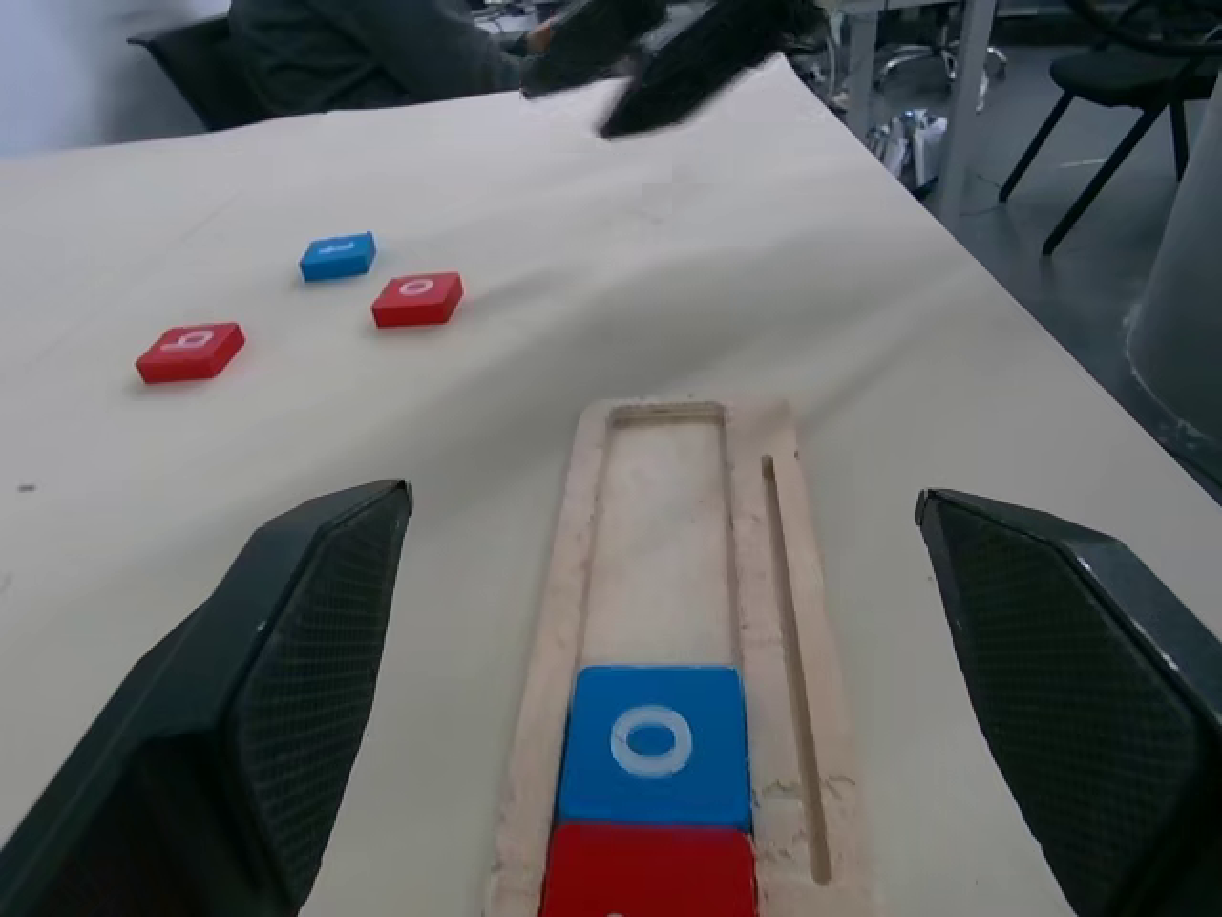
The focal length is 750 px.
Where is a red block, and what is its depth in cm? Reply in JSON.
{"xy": [604, 868], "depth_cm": 10.7}
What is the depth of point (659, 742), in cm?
12.2
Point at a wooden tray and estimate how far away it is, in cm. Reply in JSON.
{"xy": [684, 554], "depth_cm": 16.4}
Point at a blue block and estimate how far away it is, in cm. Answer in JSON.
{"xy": [655, 749], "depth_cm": 12.1}
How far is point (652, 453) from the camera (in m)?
0.195
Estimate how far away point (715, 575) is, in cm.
15.8
